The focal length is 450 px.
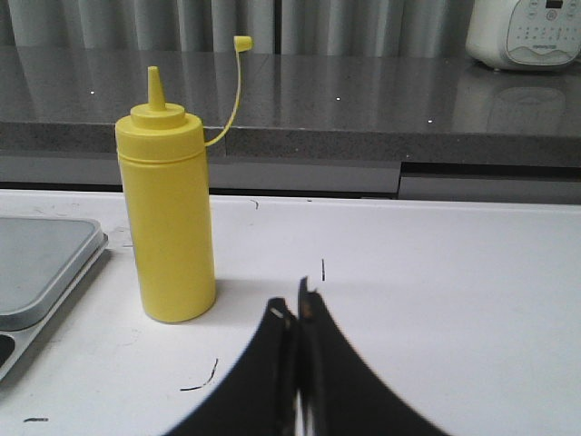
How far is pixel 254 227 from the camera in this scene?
52.1 centimetres

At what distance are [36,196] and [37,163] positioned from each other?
0.046 metres

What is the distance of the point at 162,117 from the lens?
307mm

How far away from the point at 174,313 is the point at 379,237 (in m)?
0.245

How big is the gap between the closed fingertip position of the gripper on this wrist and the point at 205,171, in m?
0.240

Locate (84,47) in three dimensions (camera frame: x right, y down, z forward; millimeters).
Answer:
(-504, -397, 1121)

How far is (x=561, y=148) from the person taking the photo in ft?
1.800

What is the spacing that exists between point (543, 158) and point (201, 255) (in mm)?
442

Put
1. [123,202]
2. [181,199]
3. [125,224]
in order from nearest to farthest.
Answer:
[181,199] < [125,224] < [123,202]

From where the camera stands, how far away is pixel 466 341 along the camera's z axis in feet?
1.178

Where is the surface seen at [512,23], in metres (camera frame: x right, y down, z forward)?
(0.422, -0.346, 0.848)

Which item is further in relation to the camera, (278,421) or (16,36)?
(16,36)

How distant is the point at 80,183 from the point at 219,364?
1.266 ft

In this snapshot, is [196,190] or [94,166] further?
[94,166]

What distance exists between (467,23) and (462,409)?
1.034 meters

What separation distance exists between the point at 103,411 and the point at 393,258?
0.977 feet

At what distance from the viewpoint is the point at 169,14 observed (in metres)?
1.113

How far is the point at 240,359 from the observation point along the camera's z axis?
8.3 cm

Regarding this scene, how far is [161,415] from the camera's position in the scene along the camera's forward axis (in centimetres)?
29.6

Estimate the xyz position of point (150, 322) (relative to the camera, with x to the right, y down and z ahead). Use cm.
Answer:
(-11.5, 9.6, 37.6)

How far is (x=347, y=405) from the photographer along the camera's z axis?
0.068 metres

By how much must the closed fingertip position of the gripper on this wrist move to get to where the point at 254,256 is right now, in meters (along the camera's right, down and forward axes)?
(-0.038, 0.019, 0.351)

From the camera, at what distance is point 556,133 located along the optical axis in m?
0.558

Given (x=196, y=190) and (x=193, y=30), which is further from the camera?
(x=193, y=30)

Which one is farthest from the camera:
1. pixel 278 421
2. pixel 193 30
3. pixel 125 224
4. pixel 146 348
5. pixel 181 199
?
pixel 193 30

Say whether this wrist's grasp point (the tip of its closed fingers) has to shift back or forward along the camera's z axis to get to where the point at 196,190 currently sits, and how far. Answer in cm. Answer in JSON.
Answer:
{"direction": "forward", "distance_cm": 21.7}

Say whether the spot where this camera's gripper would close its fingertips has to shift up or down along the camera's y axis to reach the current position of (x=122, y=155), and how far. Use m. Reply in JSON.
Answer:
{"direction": "up", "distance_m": 0.068}
